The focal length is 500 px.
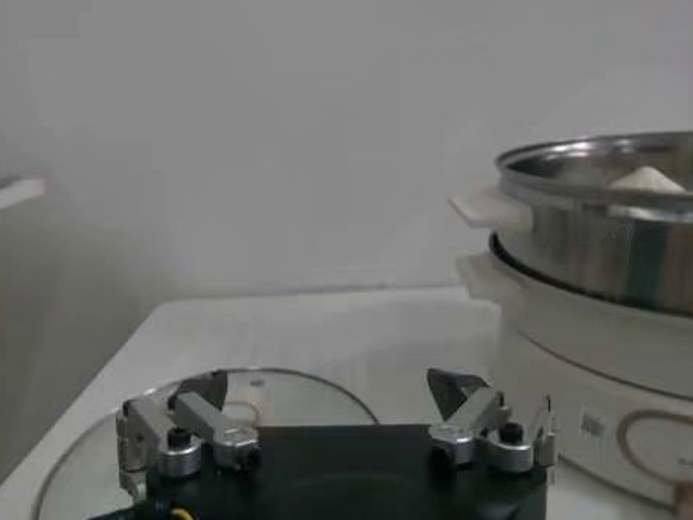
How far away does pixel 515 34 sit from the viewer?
647 millimetres

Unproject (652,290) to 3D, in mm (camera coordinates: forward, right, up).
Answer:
(313, 182, -18)

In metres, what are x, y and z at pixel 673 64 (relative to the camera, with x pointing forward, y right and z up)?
(0.657, 0.406, 0.243)

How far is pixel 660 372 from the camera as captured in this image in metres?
0.328

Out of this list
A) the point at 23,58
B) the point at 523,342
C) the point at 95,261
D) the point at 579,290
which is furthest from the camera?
the point at 95,261

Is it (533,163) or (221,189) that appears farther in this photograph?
(221,189)

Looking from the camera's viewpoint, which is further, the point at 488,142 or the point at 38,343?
the point at 38,343

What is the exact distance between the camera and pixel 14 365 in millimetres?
814

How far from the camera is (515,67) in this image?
660mm

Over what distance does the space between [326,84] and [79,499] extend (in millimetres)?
545

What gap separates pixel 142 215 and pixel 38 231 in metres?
0.173

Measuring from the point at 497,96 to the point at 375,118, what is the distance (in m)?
0.160

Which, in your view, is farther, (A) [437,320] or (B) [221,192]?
(B) [221,192]

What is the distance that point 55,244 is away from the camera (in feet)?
2.435

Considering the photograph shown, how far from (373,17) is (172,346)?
48.9 cm

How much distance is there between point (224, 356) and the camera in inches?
23.13

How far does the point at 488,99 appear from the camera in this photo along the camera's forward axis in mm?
673

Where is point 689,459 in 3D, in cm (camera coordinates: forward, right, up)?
(32.9, 21.3, -12.4)

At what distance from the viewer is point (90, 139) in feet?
2.265

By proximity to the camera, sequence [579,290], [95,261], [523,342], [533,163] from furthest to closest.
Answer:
[95,261]
[533,163]
[523,342]
[579,290]

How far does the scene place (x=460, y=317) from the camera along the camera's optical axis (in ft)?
2.161

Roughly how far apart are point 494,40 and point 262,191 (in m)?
0.361

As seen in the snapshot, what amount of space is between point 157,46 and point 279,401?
1.615 feet
